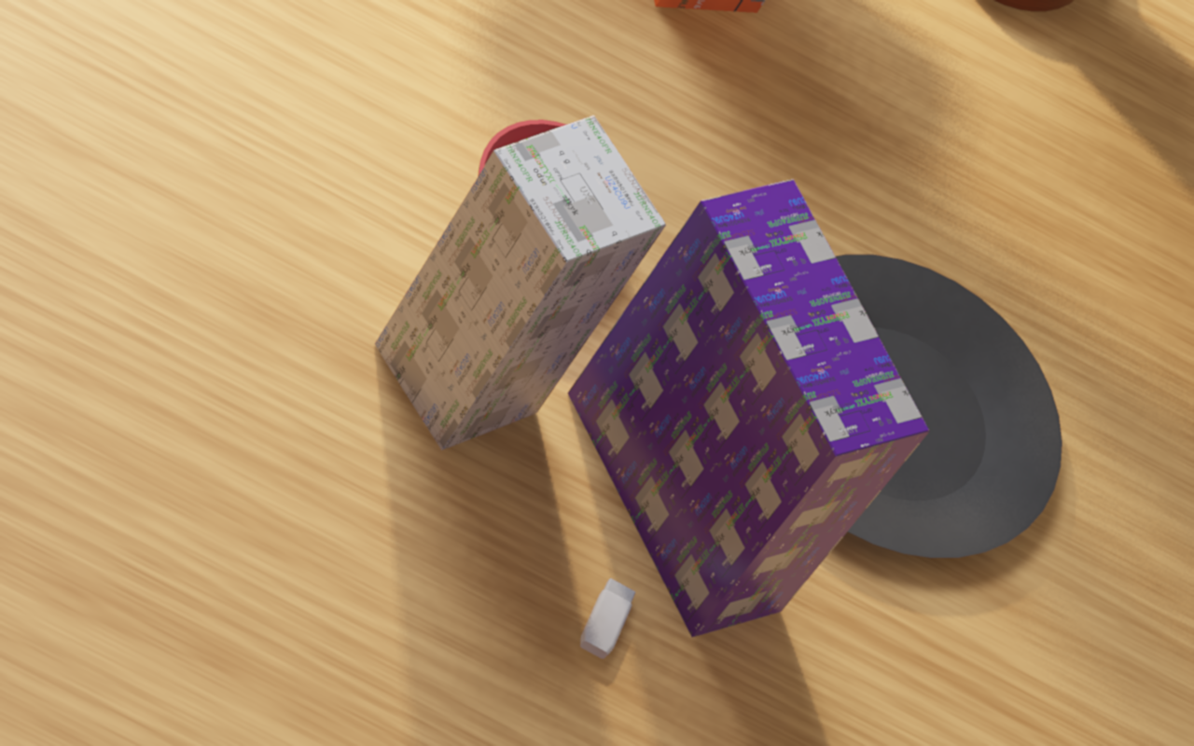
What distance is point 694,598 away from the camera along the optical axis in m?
2.684

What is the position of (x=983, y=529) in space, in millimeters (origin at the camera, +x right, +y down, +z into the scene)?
(230, 93, 2798)

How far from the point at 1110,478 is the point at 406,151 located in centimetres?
47.5

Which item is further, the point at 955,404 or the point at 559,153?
the point at 955,404

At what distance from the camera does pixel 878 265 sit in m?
2.874

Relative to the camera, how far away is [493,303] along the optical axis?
261.0 centimetres

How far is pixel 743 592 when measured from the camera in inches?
104.97

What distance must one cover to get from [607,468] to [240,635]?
26.6 cm

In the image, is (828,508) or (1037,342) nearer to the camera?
(828,508)

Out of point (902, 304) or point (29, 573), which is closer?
point (29, 573)

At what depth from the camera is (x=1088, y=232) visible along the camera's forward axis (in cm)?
297.1

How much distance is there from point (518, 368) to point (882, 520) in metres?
0.263

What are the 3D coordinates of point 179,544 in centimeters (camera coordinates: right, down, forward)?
(-23.1, 9.5, 260.4)

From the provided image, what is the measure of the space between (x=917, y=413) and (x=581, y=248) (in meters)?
0.205

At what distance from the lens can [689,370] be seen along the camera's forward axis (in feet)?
8.653

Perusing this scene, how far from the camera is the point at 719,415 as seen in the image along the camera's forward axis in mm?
2621

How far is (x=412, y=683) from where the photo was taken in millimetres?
2611
